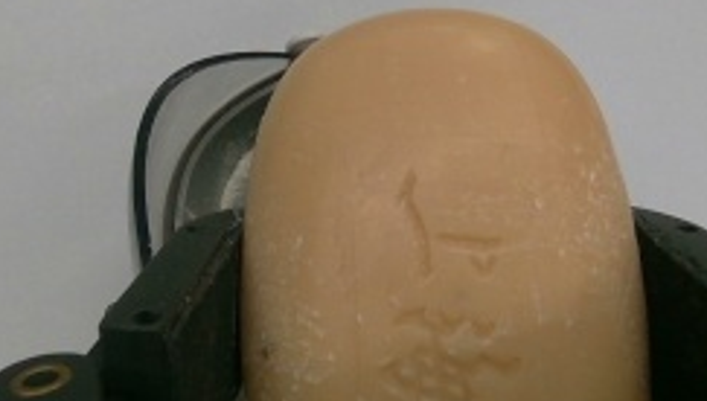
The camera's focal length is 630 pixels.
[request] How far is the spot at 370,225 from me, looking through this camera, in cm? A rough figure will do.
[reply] 8 cm.
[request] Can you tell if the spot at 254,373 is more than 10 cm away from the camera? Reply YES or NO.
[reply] NO.
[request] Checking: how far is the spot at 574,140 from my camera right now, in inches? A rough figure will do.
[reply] 3 in.
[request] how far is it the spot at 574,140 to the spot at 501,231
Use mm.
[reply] 17 mm.
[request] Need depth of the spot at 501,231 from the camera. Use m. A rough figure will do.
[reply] 0.07 m.
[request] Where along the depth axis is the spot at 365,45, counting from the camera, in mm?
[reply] 88 mm.
